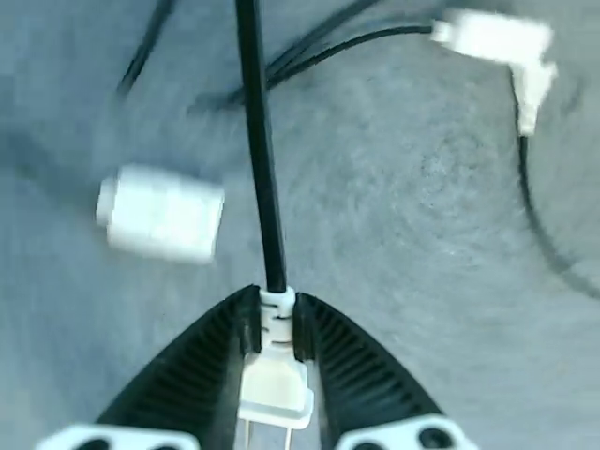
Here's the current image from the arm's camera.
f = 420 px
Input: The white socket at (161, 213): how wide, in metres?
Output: 0.063m
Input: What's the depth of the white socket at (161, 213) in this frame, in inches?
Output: 9.0in
